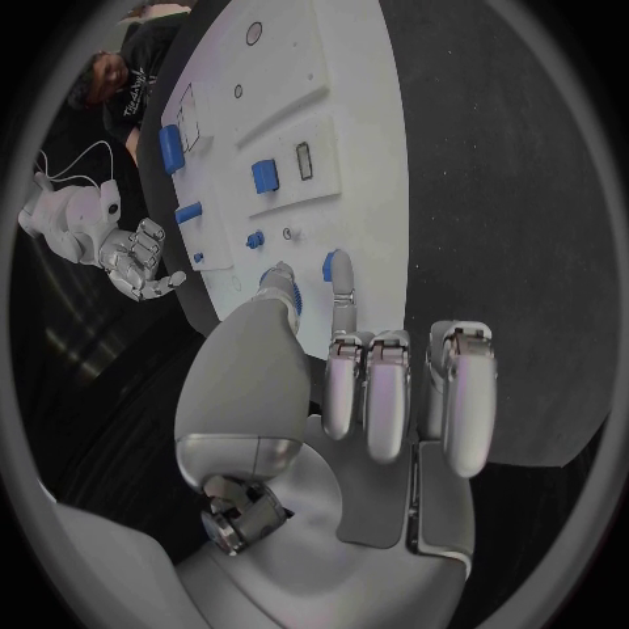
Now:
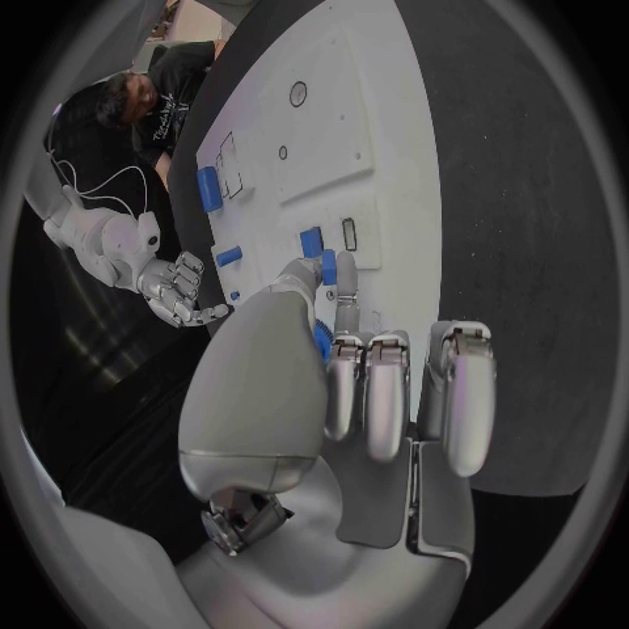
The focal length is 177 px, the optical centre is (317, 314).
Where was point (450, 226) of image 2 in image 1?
[416, 141]
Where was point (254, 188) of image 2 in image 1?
[213, 136]
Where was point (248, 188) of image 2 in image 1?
[206, 137]
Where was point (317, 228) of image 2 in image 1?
[271, 161]
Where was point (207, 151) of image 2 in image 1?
[170, 111]
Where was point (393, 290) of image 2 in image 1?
[356, 218]
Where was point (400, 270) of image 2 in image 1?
[362, 194]
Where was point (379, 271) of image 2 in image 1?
[339, 198]
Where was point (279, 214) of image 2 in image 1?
[236, 157]
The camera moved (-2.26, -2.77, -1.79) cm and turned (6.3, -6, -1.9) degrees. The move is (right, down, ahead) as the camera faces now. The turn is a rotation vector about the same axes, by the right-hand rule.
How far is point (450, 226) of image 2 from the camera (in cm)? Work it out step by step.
Match in image 1: (416, 141)
Lens distortion: too large to triangulate
Depth by eye: about 10.6 cm
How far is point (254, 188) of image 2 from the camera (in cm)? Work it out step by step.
Match in image 1: (213, 136)
Lens distortion: too large to triangulate
Depth by eye: about 20.1 cm
